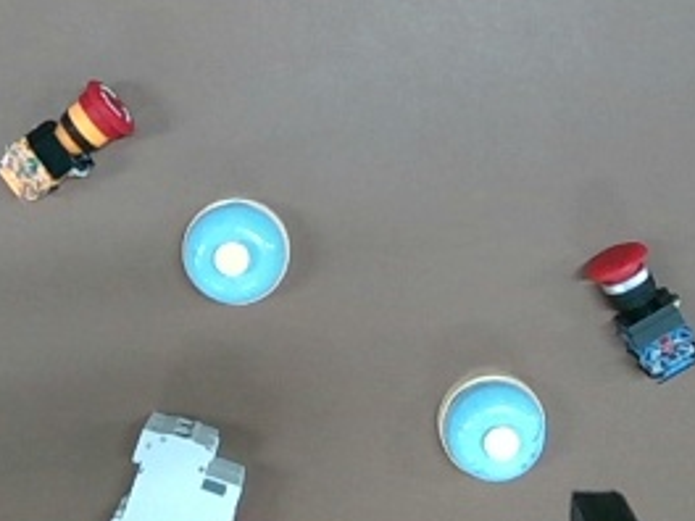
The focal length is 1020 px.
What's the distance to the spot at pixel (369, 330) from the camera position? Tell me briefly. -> The camera is 633 millimetres from the spot at pixel (369, 330).
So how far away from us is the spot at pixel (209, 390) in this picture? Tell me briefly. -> Looks like 636 millimetres.
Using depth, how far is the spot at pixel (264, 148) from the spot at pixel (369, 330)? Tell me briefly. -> It's about 128 millimetres.
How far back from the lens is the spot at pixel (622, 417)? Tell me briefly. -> Around 645 millimetres.
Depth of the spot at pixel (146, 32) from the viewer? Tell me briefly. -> About 601 millimetres.
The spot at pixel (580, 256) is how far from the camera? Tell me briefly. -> Roughly 629 millimetres from the viewpoint.
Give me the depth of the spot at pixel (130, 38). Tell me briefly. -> Estimated at 601 millimetres.
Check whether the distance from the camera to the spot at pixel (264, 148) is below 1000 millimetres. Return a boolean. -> true
